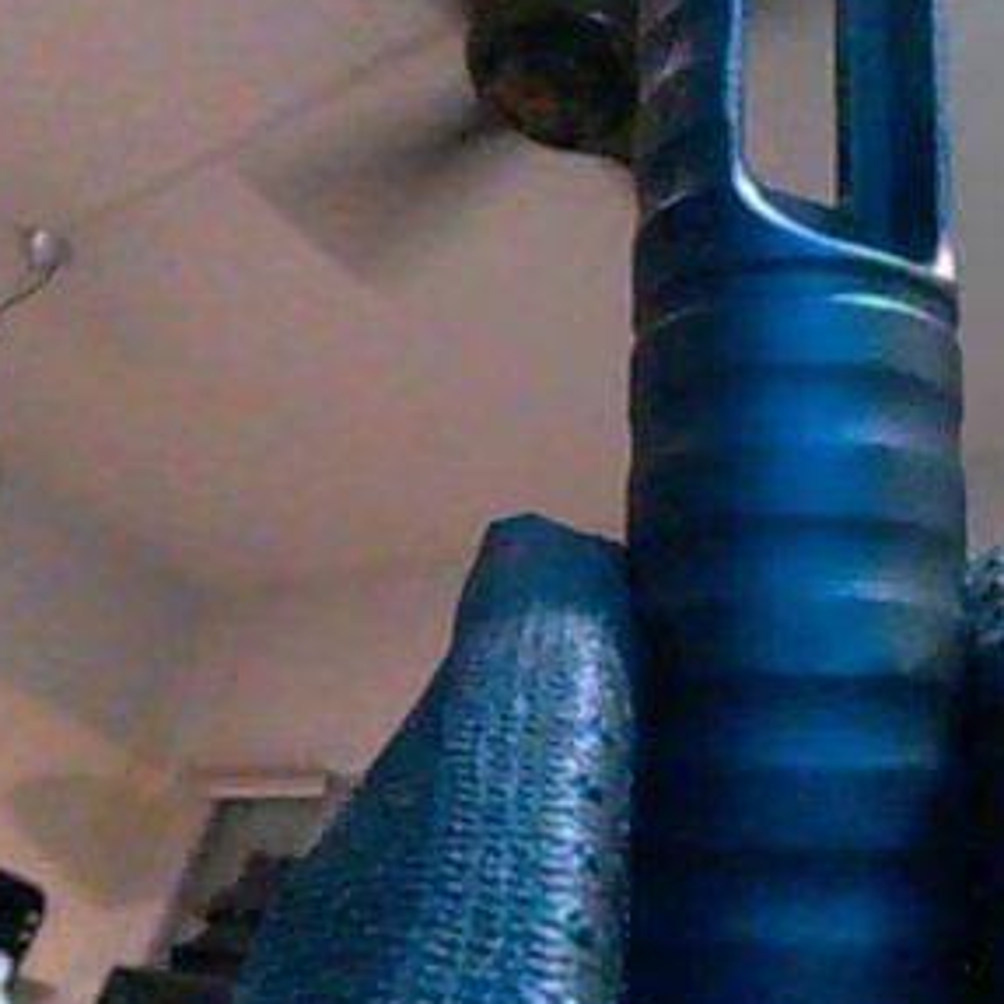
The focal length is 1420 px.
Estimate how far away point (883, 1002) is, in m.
0.079
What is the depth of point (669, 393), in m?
0.093
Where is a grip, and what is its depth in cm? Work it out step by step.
Pixel: (799, 491)
Edges: (638, 346), (953, 346)
Apparent span = 953 - 638 = 315 px
True span ≈ 2.1 cm
Distance from the camera = focal length × true span / apparent span = 1420 × 2.1 / 315 = 9.5 cm
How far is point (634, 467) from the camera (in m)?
0.095
